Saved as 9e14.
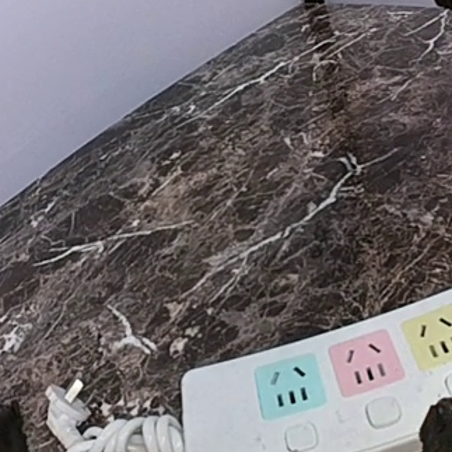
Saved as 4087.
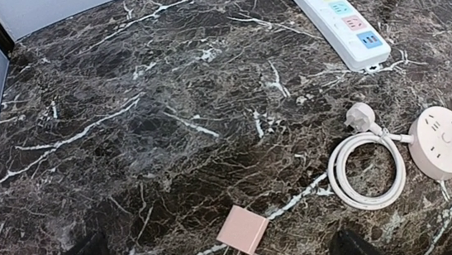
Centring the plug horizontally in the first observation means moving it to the right.
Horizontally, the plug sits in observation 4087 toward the right.
